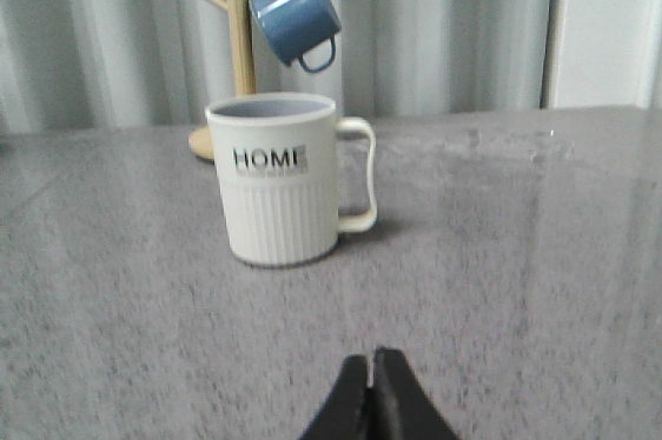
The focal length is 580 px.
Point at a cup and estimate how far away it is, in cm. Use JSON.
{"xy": [273, 138], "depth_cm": 34.6}
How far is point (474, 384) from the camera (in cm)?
27.6
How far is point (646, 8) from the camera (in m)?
0.74
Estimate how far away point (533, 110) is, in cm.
78.1
